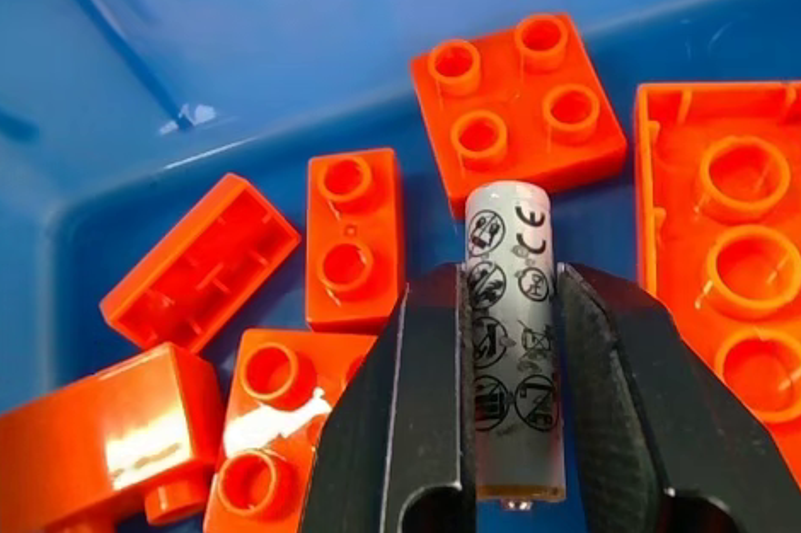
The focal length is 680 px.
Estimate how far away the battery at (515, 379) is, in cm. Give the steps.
Actual span ≈ 5.1 cm
Opposite edges: (505, 181), (523, 507)
Span in pixels = √((523 - 505)² + (507 - 181)²) = 326 px
Distance = focal length × actual span / span in pixels = 680 × 5.1 / 326 = 10.6 cm
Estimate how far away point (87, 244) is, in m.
0.139
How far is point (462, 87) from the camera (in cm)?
12.3
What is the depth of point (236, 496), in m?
0.101
